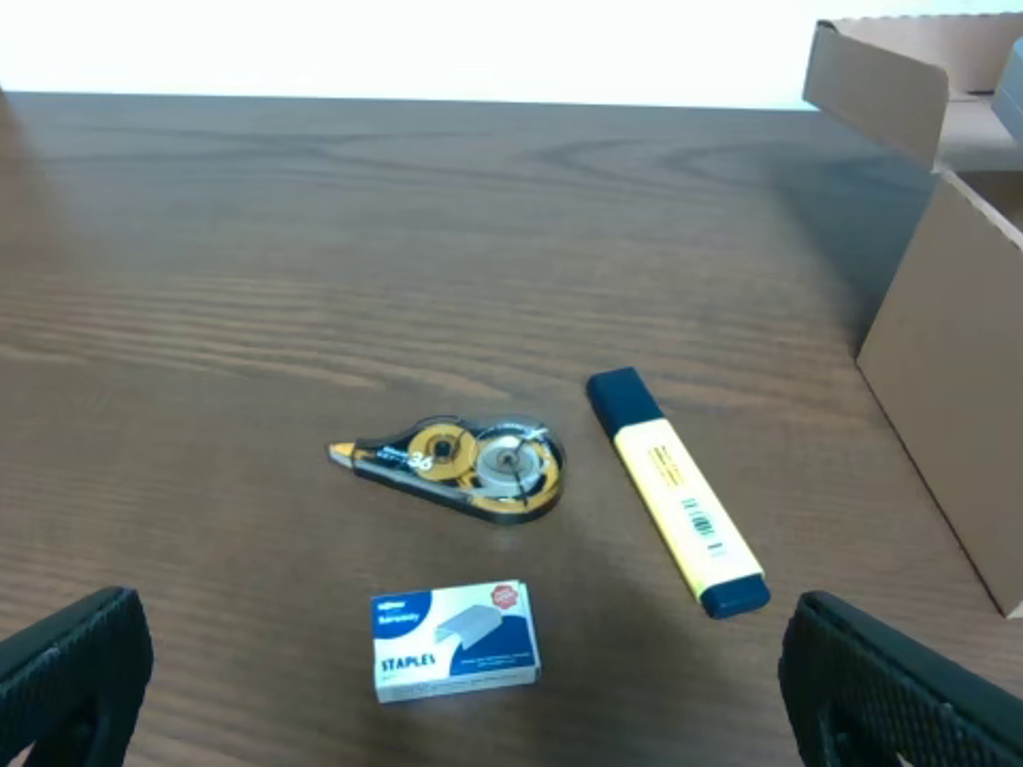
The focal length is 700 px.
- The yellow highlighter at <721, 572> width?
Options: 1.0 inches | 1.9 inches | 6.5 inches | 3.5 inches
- 1.0 inches
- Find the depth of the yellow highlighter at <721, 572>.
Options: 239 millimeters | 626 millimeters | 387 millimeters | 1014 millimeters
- 239 millimeters
